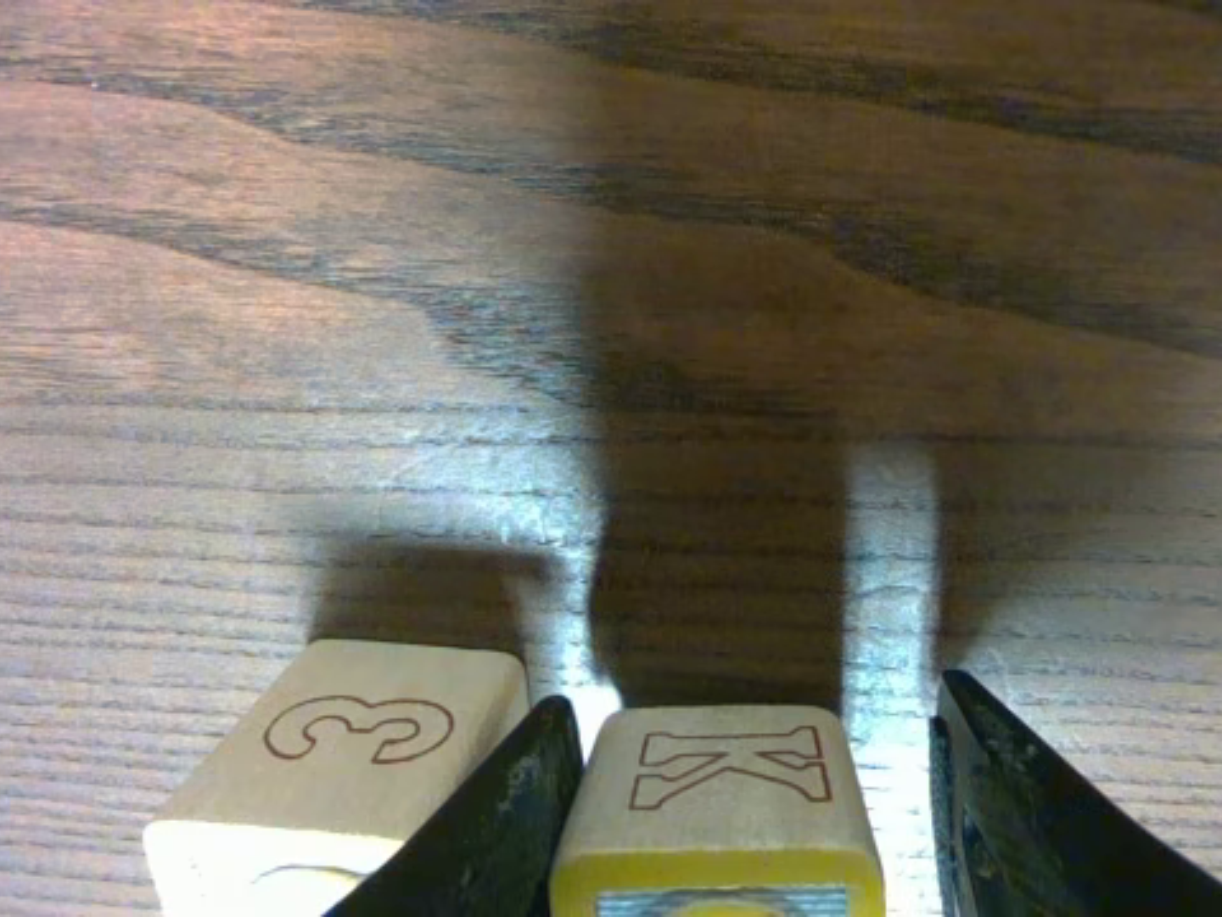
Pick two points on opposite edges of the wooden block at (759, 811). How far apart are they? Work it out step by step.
True size: about 2.9 cm
Endpoints: (574, 811), (864, 811)
Size in the image = 864 - 574 = 290 px
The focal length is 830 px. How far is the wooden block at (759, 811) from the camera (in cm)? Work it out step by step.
Distance = focal length * true size / size in the image = 830 * 2.9 / 290 = 8.3 cm
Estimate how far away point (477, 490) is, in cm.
9.8
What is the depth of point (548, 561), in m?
0.10
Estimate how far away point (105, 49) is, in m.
0.08
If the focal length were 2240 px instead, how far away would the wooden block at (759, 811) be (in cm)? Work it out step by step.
Distance = focal length * true size / size in the image = 2240 * 2.9 / 290 = 22.4 cm
